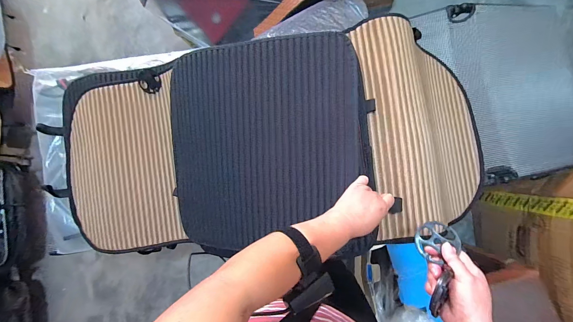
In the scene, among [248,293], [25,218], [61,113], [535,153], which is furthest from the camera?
[25,218]

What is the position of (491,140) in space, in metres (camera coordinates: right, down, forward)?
(0.573, -0.057, 0.722)

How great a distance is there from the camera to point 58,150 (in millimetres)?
750

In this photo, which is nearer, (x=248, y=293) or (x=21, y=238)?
(x=248, y=293)

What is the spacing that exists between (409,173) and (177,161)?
1.722 ft

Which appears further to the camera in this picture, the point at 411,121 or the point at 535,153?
the point at 535,153

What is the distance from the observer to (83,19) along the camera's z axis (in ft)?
4.590

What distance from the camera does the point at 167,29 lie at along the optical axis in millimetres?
1337

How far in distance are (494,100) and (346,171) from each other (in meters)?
0.575

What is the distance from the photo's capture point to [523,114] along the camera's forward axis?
2.403ft

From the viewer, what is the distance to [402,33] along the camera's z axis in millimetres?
556

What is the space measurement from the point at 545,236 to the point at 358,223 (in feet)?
2.434

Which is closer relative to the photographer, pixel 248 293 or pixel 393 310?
pixel 248 293

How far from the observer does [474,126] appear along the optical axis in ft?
2.337

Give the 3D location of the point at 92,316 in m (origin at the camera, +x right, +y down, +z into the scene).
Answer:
(-1.043, 0.833, 1.386)

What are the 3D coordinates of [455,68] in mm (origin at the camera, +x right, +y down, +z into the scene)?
(493, -270, 754)

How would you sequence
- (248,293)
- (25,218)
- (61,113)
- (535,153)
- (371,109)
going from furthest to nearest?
(25,218)
(61,113)
(535,153)
(371,109)
(248,293)

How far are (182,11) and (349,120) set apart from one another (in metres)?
0.908

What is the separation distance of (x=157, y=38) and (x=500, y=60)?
145.8 centimetres

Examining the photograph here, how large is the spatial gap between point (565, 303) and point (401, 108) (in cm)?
71.9

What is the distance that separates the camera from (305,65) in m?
0.532

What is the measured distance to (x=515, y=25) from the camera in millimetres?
783

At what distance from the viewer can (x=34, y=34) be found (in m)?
1.403
